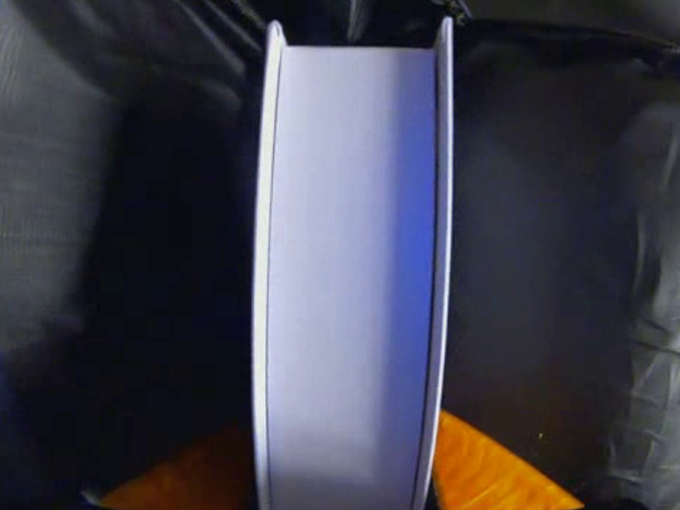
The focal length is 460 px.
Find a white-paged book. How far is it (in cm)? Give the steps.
Location: (347, 272)
Edges: (253, 320), (447, 325)
Size in the image = √((447 − 253)² + (325 − 320)²) = 194 px
True size ≈ 3.8 cm
Distance from the camera = focal length × true size / size in the image = 460 × 3.8 / 194 = 9.0 cm
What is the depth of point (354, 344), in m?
0.086
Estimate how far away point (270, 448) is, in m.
0.085
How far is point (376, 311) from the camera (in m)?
0.086
